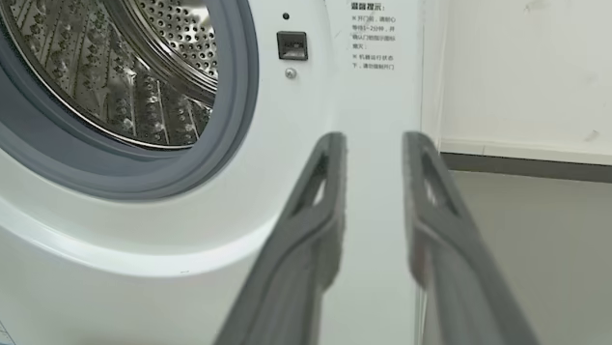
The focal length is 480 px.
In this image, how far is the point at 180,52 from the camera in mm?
784

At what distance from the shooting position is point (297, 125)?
1.289 ft

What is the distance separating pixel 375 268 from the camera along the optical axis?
16.88 inches

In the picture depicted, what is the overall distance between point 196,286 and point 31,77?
303 mm

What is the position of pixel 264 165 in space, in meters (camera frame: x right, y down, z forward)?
(-0.036, -0.007, 0.429)

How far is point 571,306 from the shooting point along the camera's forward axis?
70.1 centimetres

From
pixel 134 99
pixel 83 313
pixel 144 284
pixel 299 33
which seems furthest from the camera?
pixel 134 99

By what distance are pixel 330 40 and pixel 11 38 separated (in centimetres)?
41.0

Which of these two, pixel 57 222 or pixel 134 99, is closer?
pixel 57 222

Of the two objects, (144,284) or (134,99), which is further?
(134,99)

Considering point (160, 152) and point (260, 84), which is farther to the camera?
point (160, 152)

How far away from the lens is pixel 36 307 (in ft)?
2.095

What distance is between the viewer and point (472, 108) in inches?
37.23

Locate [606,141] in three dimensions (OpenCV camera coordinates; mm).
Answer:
(601, -59, 885)

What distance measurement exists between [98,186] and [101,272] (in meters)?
0.102

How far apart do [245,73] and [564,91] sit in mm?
734

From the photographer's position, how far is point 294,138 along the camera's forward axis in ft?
1.316

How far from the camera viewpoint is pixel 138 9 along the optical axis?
2.572 feet

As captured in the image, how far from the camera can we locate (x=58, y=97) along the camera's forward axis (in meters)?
0.580

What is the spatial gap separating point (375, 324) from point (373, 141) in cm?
20.4

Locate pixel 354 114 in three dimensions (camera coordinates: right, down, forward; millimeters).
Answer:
(36, -43, 348)

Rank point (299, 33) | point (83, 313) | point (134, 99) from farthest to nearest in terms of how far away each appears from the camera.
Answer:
point (134, 99), point (83, 313), point (299, 33)

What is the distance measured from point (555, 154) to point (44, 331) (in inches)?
35.87
